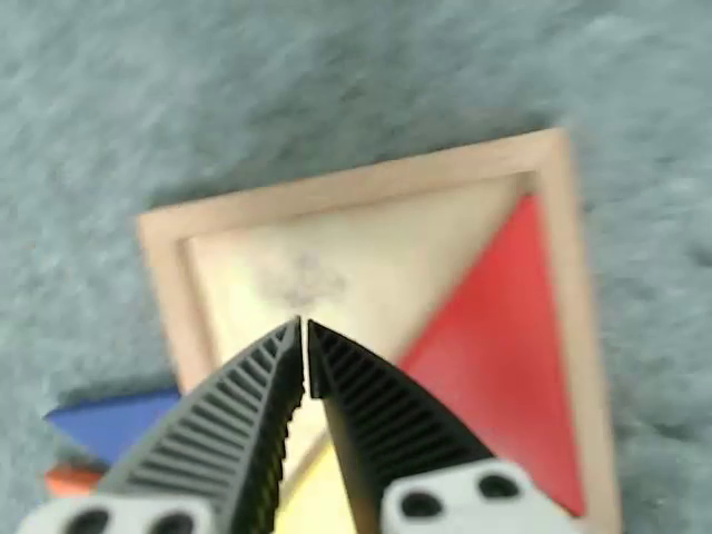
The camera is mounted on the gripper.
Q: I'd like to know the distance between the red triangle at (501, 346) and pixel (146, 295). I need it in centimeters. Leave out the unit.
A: 13.1
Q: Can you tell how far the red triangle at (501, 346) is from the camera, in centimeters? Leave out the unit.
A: 17.5
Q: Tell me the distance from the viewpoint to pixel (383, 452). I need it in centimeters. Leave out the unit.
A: 8.5
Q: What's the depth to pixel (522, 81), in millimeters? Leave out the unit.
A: 161
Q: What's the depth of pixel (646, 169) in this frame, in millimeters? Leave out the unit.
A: 164
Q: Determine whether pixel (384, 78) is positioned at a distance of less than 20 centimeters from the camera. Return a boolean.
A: True
